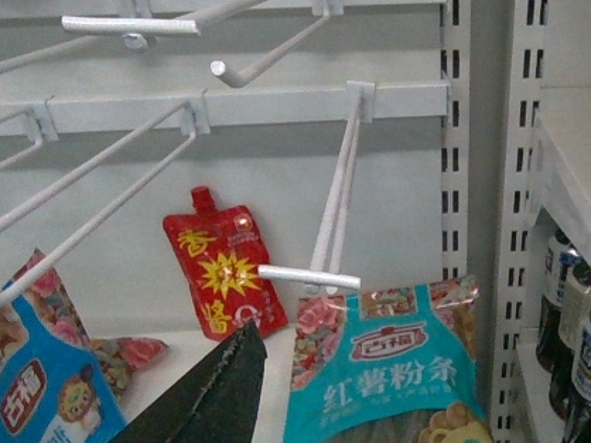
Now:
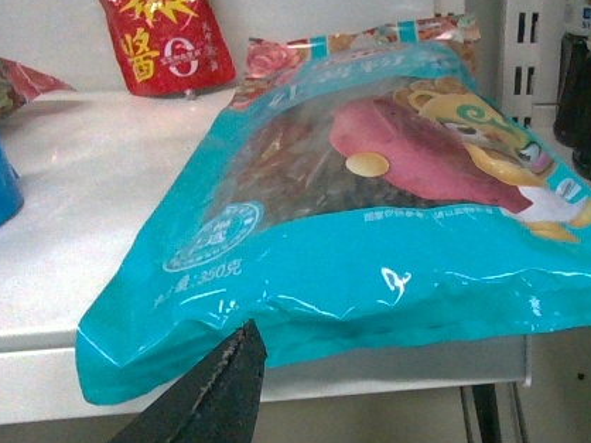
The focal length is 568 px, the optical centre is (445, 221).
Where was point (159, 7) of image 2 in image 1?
[231, 285]
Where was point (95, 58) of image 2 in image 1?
[177, 308]
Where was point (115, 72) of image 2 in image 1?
[192, 317]
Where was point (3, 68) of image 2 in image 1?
[120, 349]
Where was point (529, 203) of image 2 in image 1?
out of view
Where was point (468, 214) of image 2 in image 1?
out of view
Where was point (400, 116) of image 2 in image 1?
out of view
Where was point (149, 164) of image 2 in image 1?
out of view
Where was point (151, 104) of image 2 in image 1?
hidden
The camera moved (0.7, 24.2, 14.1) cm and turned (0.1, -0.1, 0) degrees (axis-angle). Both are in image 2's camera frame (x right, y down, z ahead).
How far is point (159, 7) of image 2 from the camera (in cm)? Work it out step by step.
In image 1: (231, 285)
Lens distortion: small
Without the rotation = (231, 285) rotated by (-0.1, 0.1, 0) degrees = (232, 286)
Parallax in y = 286 - 7 = 279 px
Pixels from centre = 286 - 221 = 65 px
Depth = (focal length * move down - pixels from centre * move ahead) / parallax = (568 * 24.2 - 65 * 14.1) / 279 = (13745.6 - 916.5) / 279 = 12829.1 / 279 = 46.0 cm
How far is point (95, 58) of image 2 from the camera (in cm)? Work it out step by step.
In image 1: (177, 308)
Lens distortion: small
Without the rotation = (177, 308) rotated by (-0.1, 0.1, 0) degrees = (178, 309)
Parallax in y = 309 - 58 = 251 px
Pixels from centre = 309 - 221 = 88 px
Depth = (focal length * move down - pixels from centre * move ahead) / parallax = (568 * 24.2 - 88 * 14.1) / 251 = (13745.6 - 1240.8) / 251 = 12504.8 / 251 = 49.8 cm
